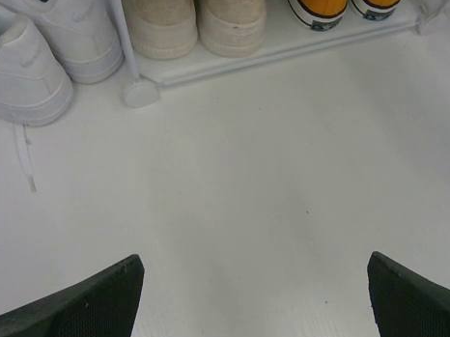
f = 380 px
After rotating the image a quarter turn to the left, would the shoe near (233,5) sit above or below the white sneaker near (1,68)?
above
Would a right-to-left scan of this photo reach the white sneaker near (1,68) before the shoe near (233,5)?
no
